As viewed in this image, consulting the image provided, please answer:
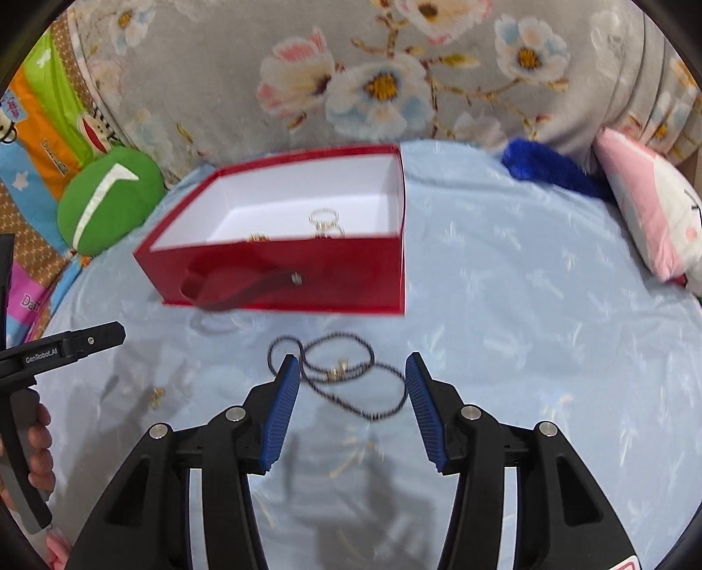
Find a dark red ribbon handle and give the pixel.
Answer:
[228, 292]

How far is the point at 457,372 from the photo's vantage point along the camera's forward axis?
0.701ft

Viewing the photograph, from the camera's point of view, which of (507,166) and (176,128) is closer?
(507,166)

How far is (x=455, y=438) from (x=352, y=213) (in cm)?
37.0

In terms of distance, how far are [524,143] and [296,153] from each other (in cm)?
42.2

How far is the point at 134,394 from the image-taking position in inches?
8.71

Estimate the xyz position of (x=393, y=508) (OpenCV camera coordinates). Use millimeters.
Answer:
(29, 150, 146)

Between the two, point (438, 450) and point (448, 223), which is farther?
point (448, 223)

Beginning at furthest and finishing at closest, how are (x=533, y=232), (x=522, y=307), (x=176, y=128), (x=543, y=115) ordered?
(x=176, y=128), (x=543, y=115), (x=533, y=232), (x=522, y=307)

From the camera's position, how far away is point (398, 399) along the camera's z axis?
20.6 centimetres

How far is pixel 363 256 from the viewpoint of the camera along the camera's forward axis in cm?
22.0

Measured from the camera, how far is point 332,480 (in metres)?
0.166

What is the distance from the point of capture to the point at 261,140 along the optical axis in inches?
21.00

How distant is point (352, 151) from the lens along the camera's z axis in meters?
0.375

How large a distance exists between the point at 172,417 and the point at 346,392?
0.583ft

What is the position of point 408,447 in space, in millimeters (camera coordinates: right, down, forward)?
(42, 114, 178)

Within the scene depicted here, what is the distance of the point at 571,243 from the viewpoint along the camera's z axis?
31.1 cm

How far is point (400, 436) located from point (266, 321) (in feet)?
0.582
